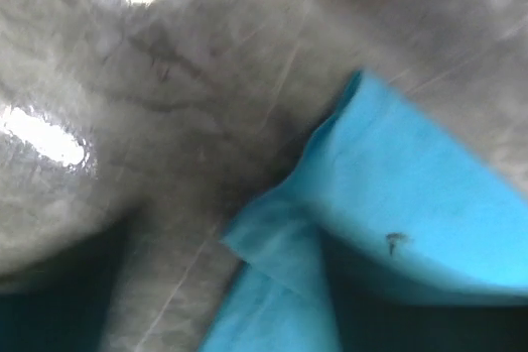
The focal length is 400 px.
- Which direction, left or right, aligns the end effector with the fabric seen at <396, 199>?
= right
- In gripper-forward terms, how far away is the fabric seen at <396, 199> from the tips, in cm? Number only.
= 1.4
